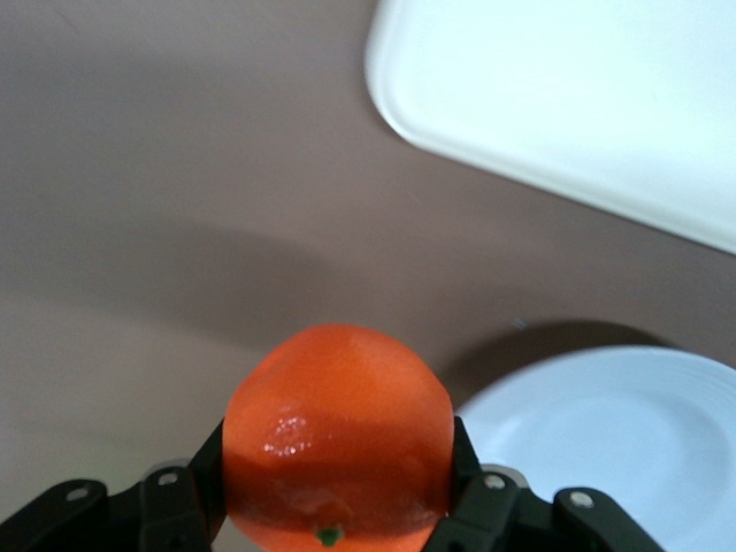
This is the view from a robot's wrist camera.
- hey which is further back, the point at 248,365 or the orange seen at 336,437
- the point at 248,365
- camera to the point at 424,335 distance pls
- about 0.27 metres
- Please report the distance between the lens and the point at 648,290.
- about 0.25 metres
- Say whether the point at 438,390 is located less than 0.3 metres from the camera that shot this.
- yes
- depth from camera for the point at 304,76
- about 0.22 metres
- distance camera the point at 543,460
- about 0.30 metres
- What's the range from the camera to the point at 672,510?
- about 0.31 metres
